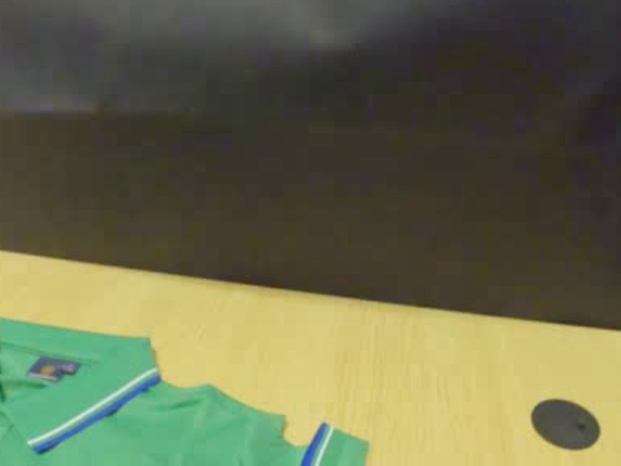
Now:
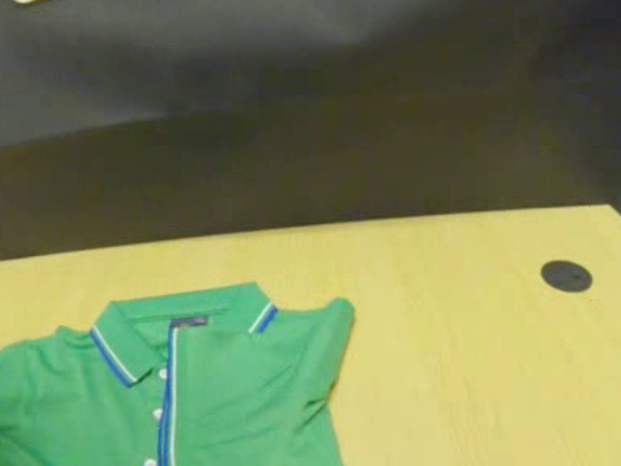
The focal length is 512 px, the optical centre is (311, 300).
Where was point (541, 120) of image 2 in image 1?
[583, 198]
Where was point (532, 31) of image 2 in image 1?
[589, 68]
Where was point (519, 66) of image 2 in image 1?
[564, 115]
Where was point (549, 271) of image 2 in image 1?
[544, 412]
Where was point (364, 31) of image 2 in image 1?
[356, 34]
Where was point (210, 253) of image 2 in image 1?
[128, 289]
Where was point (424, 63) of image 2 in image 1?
[432, 89]
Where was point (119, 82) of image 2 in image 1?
[67, 65]
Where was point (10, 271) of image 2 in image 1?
out of view
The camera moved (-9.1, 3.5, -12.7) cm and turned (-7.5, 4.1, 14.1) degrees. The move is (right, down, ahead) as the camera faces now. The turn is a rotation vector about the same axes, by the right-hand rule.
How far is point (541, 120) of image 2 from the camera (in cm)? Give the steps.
In image 1: (583, 198)
Lens distortion: too large to triangulate
Depth ≈ 47.0 cm
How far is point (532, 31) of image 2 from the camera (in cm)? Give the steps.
In image 1: (589, 68)
Lens distortion: too large to triangulate
Depth ≈ 38.6 cm
